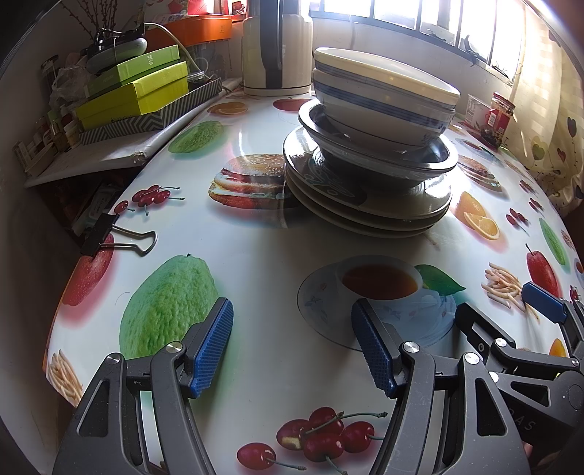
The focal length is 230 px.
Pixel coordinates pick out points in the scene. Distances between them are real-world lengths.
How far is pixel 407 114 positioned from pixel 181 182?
201 mm

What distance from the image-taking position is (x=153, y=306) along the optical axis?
12.3cm

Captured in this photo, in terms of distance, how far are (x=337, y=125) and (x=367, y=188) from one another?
0.049 m

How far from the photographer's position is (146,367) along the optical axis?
64 millimetres

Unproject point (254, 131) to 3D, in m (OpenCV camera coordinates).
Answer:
(-0.045, -0.144, 0.257)

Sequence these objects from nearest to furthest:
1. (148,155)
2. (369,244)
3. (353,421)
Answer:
(353,421), (369,244), (148,155)

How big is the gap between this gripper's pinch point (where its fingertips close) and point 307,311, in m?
0.012

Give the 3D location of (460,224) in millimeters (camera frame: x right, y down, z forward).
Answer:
(161, -19, 167)

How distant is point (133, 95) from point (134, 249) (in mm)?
304

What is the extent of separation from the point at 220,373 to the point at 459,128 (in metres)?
0.602

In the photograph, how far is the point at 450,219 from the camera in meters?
0.170

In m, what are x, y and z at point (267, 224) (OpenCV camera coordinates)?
(-0.017, -0.015, 0.164)

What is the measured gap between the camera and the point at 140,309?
0.397ft

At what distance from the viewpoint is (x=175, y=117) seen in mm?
312

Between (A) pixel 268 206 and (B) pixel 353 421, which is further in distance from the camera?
(A) pixel 268 206

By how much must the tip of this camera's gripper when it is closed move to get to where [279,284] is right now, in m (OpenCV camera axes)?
(-0.006, -0.011, 0.004)

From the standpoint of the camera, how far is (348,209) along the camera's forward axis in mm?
137

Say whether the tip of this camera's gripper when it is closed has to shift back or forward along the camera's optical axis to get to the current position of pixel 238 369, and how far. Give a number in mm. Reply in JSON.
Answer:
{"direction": "back", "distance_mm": 27}

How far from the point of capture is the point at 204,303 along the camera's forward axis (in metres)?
0.127

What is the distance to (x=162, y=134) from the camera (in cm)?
29.0

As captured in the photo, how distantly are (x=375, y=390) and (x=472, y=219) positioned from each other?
19.1cm

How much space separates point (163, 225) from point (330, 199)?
0.133m

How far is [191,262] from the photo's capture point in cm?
14.4

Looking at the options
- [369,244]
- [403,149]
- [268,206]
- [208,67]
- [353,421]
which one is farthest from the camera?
[208,67]

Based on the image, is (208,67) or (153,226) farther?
(208,67)

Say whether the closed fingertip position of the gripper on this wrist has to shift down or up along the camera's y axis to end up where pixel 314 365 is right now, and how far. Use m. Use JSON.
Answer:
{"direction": "down", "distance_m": 0.029}

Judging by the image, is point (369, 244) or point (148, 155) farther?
point (148, 155)
